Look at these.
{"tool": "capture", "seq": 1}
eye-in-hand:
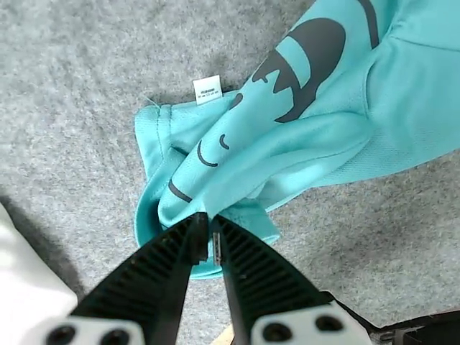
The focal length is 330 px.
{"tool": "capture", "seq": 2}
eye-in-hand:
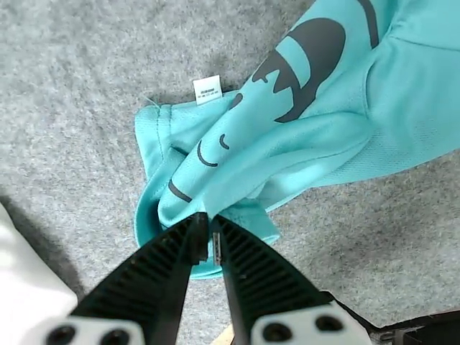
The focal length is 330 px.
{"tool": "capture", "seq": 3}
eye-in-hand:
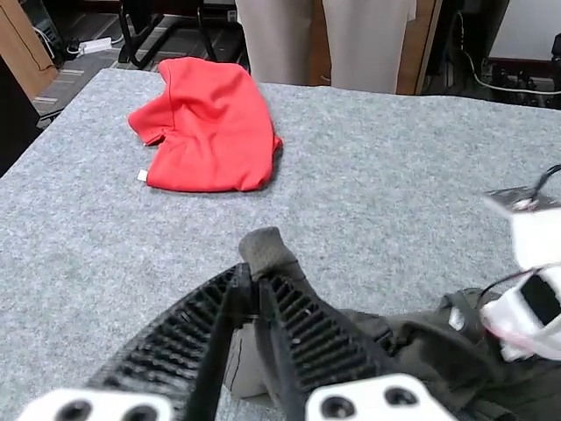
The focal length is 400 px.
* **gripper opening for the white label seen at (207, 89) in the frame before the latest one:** 1.5 cm.
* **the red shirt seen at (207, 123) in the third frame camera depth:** 60.7 cm.
